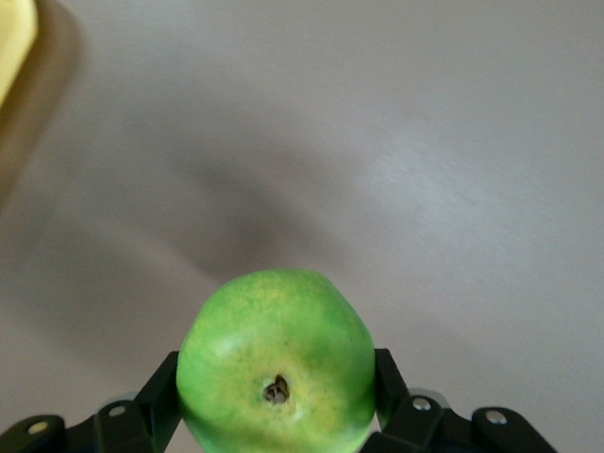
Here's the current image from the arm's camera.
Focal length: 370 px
Input: What's the distance to the spot at [148, 82] from the camera position? Roughly is fine.
Output: 0.29 metres
Input: Determine the distance from the spot at [562, 268] to the spot at [155, 232]. Roughly is fine.
Output: 0.33 metres
Input: From the viewpoint of this shot, is the spot at [562, 268] under 0.19 metres away?
Output: No
Input: I want to know how far the spot at [139, 49] is from the camera. Roughly is fine.
Output: 0.29 metres
Input: what depth is the spot at [543, 388] at
Roughly is fine.
Output: 0.30 metres
Input: What is the depth value of the spot at [155, 232]? Roughly is fine.
Output: 0.31 metres
Input: What's the depth to the spot at [565, 19]? Roughly is fine.
Output: 0.26 metres
